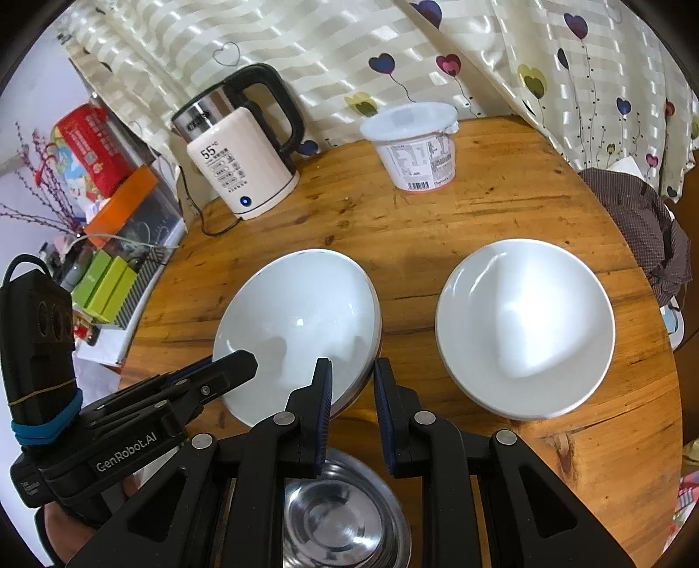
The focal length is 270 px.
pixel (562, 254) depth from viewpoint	0.13 meters.
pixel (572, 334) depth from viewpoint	0.13 meters.
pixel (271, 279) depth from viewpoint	0.18 meters.
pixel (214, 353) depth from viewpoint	0.17 meters.
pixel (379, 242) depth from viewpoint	0.28 meters.
